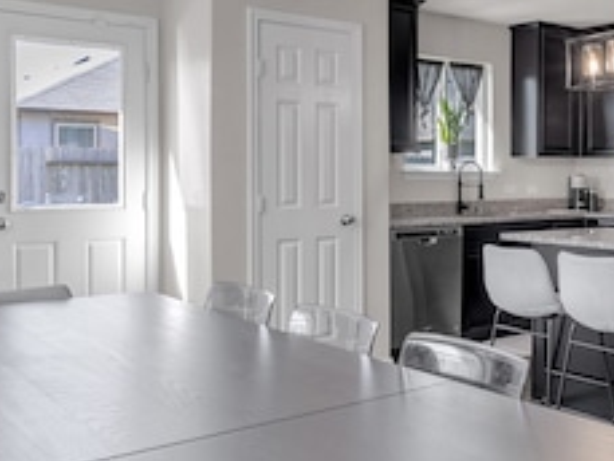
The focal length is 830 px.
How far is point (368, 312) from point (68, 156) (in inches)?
77.4

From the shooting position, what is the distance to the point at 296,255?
197 inches

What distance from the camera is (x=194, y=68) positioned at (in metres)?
4.81

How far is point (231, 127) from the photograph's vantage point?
4.74m

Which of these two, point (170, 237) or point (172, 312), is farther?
point (170, 237)

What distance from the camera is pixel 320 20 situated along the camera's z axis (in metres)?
5.01

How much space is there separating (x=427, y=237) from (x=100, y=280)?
2084 millimetres

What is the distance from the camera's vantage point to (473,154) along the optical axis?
6742 mm

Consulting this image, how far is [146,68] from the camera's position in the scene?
510cm

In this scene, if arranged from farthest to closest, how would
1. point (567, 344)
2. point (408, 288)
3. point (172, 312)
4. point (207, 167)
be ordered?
point (408, 288) → point (207, 167) → point (567, 344) → point (172, 312)

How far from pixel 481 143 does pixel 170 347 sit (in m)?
4.81

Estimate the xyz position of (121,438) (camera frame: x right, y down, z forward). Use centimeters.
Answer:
(-32, 37, 163)

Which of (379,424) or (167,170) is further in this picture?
(167,170)

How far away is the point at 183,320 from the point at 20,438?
1.18 m

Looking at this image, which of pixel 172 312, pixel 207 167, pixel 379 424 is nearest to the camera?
pixel 379 424

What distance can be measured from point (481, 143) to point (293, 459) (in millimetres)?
5616

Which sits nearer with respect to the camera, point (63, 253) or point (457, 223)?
point (63, 253)

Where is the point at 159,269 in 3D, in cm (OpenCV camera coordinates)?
(-83, 22, 521)

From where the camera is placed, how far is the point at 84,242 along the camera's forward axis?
4.96 metres

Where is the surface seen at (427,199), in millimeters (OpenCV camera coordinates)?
(963, -245, 6431)

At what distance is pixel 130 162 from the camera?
508 cm

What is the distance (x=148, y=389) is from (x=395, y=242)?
3.74m

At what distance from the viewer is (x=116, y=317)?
2912 mm
